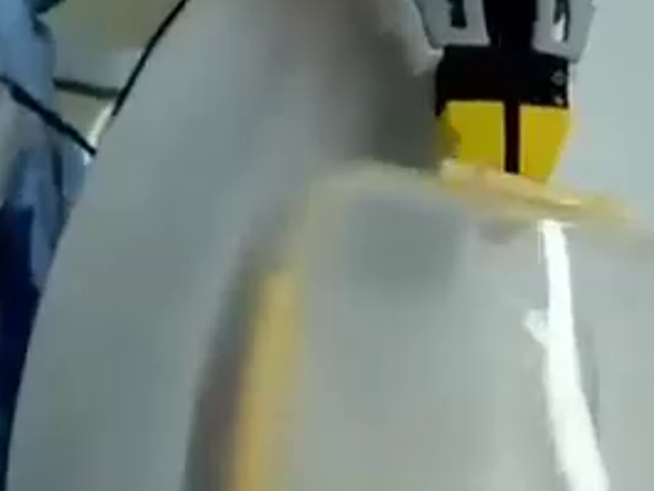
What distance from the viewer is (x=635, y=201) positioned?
0.24 metres

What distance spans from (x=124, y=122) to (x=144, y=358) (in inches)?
4.85

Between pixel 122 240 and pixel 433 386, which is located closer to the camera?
pixel 433 386

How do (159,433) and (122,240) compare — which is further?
(122,240)

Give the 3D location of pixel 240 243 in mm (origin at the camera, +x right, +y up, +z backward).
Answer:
(-39, 1, -229)

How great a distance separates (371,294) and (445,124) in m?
0.08

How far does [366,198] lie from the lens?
23.9 centimetres

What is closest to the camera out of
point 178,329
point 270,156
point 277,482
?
point 277,482

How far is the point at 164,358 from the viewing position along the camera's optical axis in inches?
8.14

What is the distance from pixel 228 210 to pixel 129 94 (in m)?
0.10

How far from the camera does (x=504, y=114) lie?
0.17 m

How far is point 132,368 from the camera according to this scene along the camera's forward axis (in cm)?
20.5

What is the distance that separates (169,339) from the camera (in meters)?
0.21

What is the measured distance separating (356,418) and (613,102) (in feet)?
0.78

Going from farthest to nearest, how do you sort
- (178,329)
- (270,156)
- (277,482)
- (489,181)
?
1. (270,156)
2. (178,329)
3. (277,482)
4. (489,181)

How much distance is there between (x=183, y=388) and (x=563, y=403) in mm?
160

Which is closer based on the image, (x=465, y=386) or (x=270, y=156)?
(x=465, y=386)

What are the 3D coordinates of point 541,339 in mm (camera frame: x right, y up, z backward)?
(92, -41, -209)

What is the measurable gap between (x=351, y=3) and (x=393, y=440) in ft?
0.81

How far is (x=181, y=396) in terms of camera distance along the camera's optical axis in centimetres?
20.0

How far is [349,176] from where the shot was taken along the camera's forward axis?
24.4cm

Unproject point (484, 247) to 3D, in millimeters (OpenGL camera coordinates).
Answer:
(72, -1, -228)

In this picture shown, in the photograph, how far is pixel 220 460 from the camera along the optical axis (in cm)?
19.0
